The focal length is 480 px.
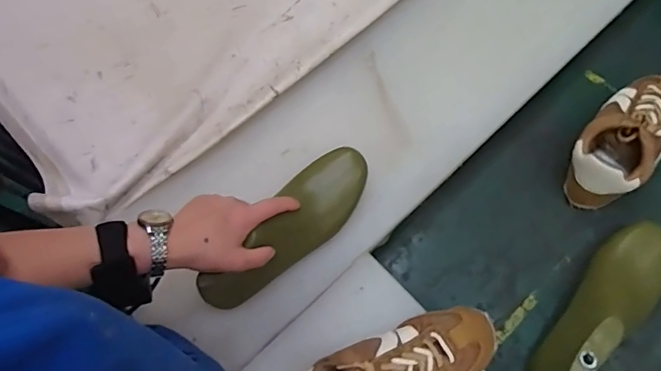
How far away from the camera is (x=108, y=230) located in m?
0.429

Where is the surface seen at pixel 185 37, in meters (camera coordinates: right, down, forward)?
(-0.214, -0.218, 0.702)

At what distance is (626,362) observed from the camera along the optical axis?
0.561 meters

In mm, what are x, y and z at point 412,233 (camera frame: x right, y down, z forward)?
(106, 61, 626)

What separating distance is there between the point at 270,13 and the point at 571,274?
532 mm

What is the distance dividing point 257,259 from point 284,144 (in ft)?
0.598

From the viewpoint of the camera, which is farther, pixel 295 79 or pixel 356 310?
pixel 295 79

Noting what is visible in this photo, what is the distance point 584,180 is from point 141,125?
563 millimetres

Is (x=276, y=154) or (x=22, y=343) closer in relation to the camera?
(x=22, y=343)

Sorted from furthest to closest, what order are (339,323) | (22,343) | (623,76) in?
1. (623,76)
2. (339,323)
3. (22,343)

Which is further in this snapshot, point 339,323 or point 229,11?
point 229,11

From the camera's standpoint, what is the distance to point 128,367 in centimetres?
24.0

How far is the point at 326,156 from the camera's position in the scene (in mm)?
582

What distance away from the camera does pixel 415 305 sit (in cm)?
54.0

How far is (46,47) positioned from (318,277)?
526 millimetres

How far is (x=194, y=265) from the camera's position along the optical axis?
452mm

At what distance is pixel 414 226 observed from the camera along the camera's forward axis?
63.0cm

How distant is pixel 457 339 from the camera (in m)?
0.497

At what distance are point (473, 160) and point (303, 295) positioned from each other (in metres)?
0.293

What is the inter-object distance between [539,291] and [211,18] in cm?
58.1

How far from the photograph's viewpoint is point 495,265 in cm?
61.4

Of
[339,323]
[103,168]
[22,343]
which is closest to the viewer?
[22,343]

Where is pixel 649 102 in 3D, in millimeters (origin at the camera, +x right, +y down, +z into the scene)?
(408, -107, 625)
